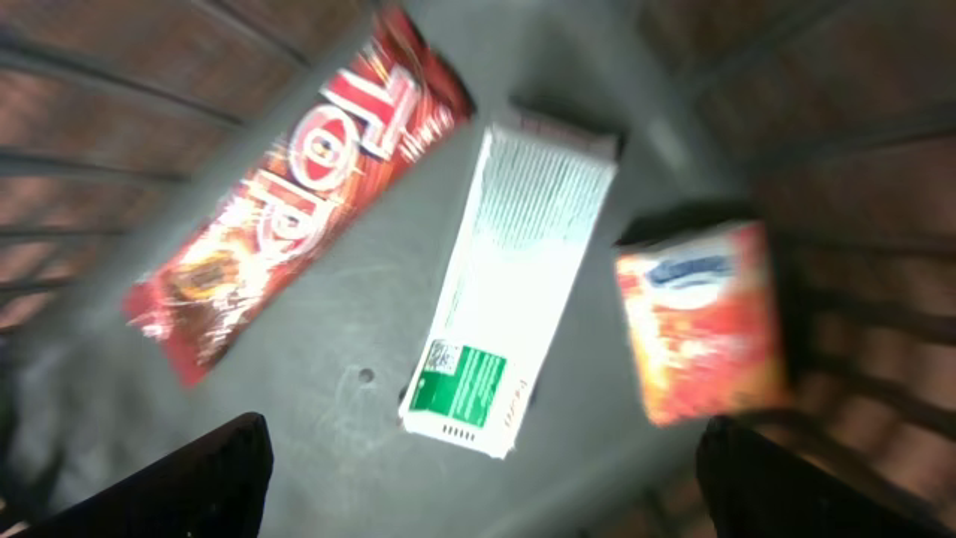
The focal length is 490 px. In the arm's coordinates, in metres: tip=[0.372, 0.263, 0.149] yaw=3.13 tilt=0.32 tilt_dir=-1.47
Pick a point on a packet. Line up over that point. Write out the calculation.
Packet: pixel (393, 103)
Going straight down, the gripper lands at: (489, 310)
Offset right in the picture ≈ -0.038 m
Offset up in the picture ≈ 0.084 m
Picture right, in the arm's axes = (cos(yaw), sin(yaw)) = (cos(3.13), sin(3.13)) = (-1.000, 0.012)
Picture up, in the arm's axes = (-sin(yaw), cos(yaw)) = (-0.012, -1.000)
Move = offset right * picture right + offset up * picture up = -0.038 * (-1.000, 0.012) + 0.084 * (-0.012, -1.000) = (0.037, -0.084) m
Goal = tip + move = (0.372, 0.263) + (0.037, -0.084) = (0.409, 0.179) m
Length of the move = sqrt(0.037^2 + (-0.084)^2) = 0.092 m
Lined up to begin with (within 0.02 m)? 0.092 >= 0.02, so no
